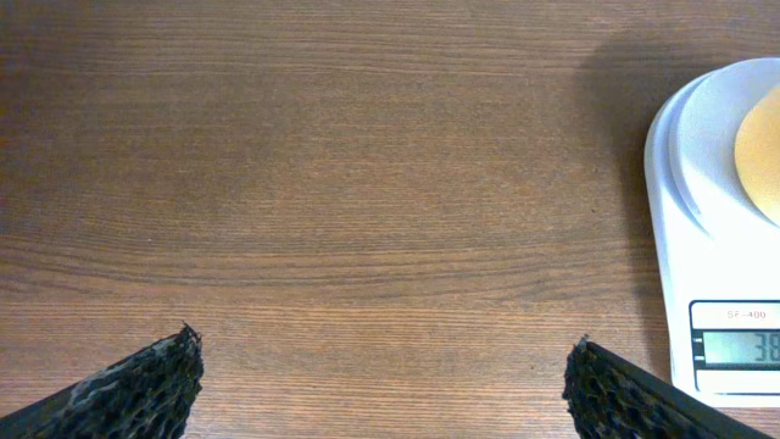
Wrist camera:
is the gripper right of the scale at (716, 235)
no
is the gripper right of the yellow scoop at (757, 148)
no
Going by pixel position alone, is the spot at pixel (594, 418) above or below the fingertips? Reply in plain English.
In the picture, the spot at pixel (594, 418) is below the fingertips.
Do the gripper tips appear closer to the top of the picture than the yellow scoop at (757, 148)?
No.
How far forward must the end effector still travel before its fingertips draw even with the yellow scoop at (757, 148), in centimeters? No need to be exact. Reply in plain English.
The approach depth from the fingertips to the yellow scoop at (757, 148) is about 14 centimeters.
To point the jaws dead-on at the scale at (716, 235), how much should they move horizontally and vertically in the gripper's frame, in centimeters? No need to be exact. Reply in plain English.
To line the gripper up with the scale at (716, 235) in its own frame, it should move 20 centimeters right and 4 centimeters down.
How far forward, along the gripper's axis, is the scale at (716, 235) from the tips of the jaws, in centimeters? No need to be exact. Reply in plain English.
In the pointing direction, the distance still to close between the jaws and the scale at (716, 235) is 14 centimeters.
